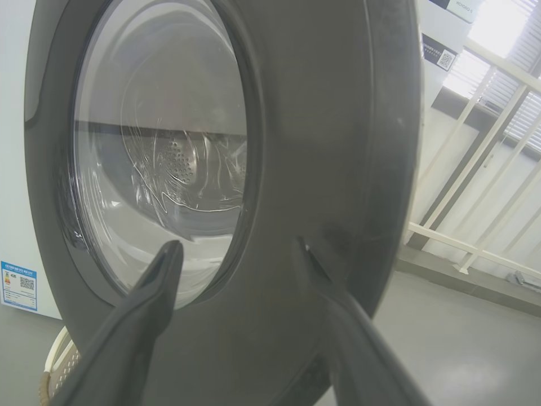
what depth is the white railing at (506, 163) at
Tell me briefly.
Answer: Maybe 1.52 m.
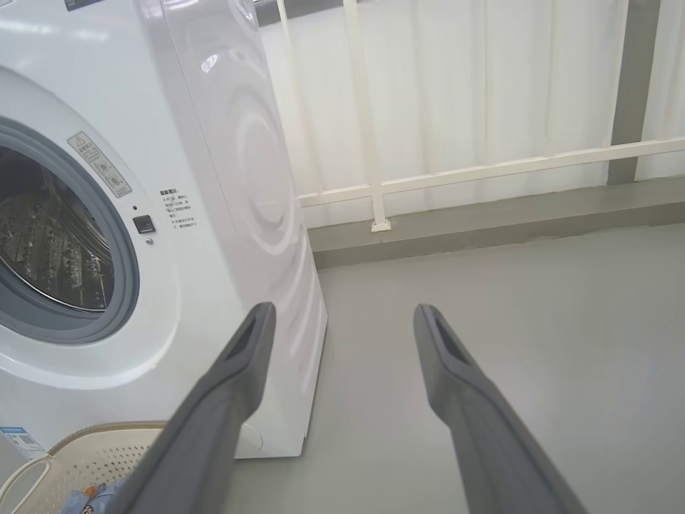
what depth is the white railing at (484, 168) at
Tell me briefly.
Answer: Maybe 1.26 m.
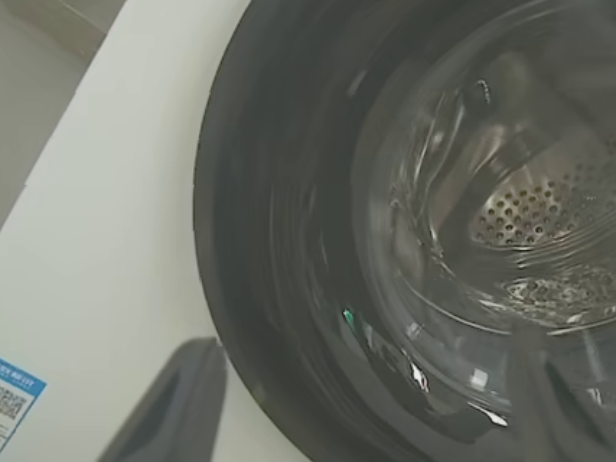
what depth is the door at (297, 158) at
Tell me briefly.
Answer: Maybe 0.42 m.
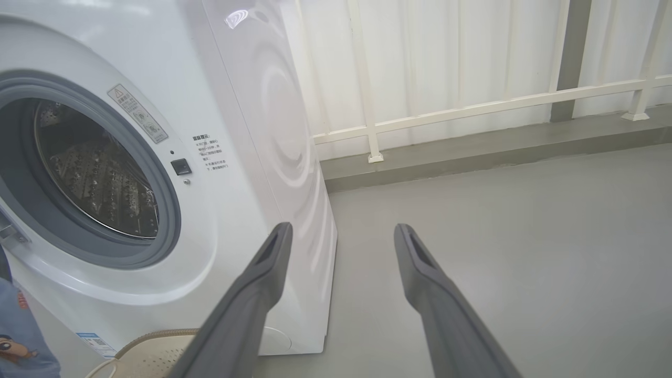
what depth is the white railing at (473, 109) at
Tell me briefly.
Answer: Maybe 1.12 m.
